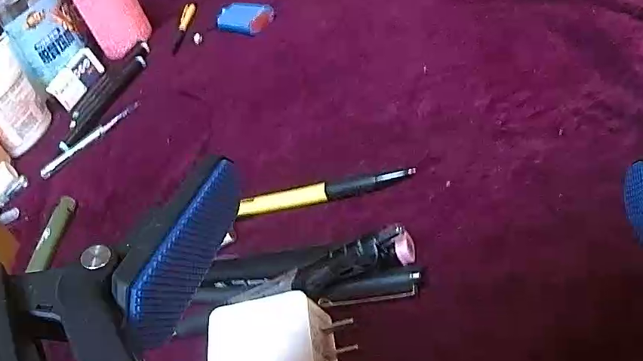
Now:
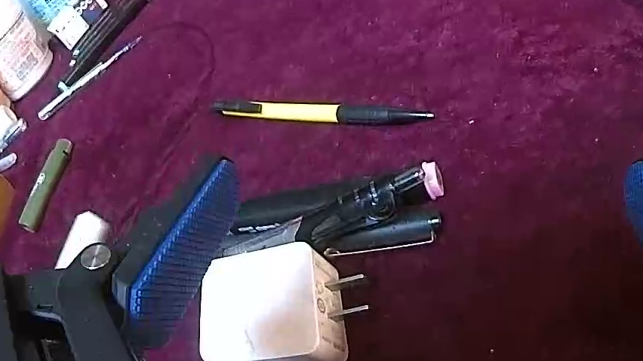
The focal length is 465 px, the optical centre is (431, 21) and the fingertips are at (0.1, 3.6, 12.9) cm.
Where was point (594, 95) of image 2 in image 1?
[560, 154]
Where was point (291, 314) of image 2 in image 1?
[289, 351]
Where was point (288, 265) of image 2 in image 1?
[285, 310]
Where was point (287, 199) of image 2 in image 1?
[283, 256]
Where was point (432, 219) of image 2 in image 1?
[413, 274]
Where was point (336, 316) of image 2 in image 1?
[330, 355]
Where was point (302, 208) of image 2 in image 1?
[296, 263]
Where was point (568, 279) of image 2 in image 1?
[541, 318]
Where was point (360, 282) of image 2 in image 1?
[350, 326]
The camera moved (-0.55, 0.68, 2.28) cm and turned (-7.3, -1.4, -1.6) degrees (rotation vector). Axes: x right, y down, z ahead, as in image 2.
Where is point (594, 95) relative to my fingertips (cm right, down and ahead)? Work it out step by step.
Match in image 1: (560, 154)
Lens distortion: small
Corrected for the turn = (560, 154) rotated by (7.3, 1.4, 1.6) degrees = (566, 96)
Parallax in x = 566 − 594 = -28 px
Pixels from centre = 566 − 431 = 135 px
Depth = (focal length × move right − pixels from centre × move ahead) ÷ parallax = (465 × (-0.55) − 135 × 2.28) ÷ (-28) = (-255.75 − 307.8) ÷ (-28) = -563.55 ÷ (-28) = 20.1 cm
Right of the camera ≈ 7.4 cm
Down from the camera ≈ 3.4 cm
Offset = (right, down, depth) − fingertips = (7.4, 3.4, 20.1) − (0.1, 3.6, 12.9) = (7.3, -0.2, 7.2) cm
Would closing now pinch that exact spot? no
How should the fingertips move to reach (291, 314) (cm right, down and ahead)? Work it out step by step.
Match in image 1: (289, 351)
Lens distortion: too large to triangulate
Depth by eye ≈ 12.7 cm
Right of the camera ≈ -4.7 cm
Down from the camera ≈ 9.7 cm
Offset = (right, down, depth) − fingertips = (-4.7, 9.7, 12.7) − (0.1, 3.6, 12.9) = (-4.8, 6.1, -0.2) cm
Would closing now pinch that exact spot? no
